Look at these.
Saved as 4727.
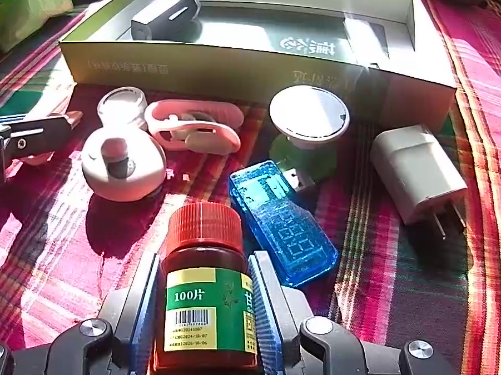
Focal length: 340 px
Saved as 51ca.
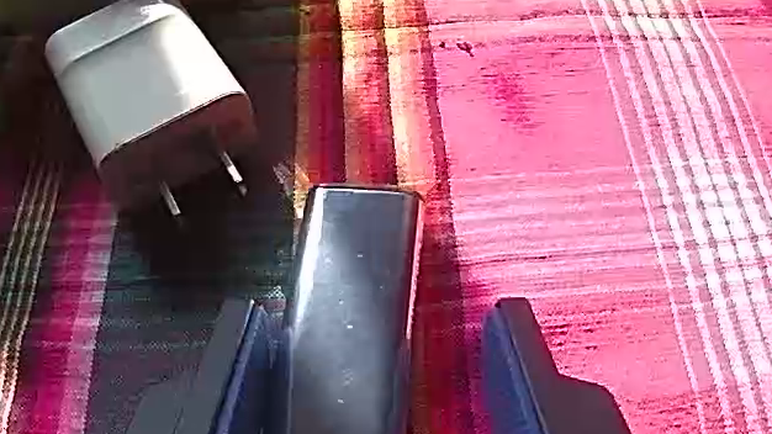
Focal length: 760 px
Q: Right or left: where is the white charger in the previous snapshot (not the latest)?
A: right
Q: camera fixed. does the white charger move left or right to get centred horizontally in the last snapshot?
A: right
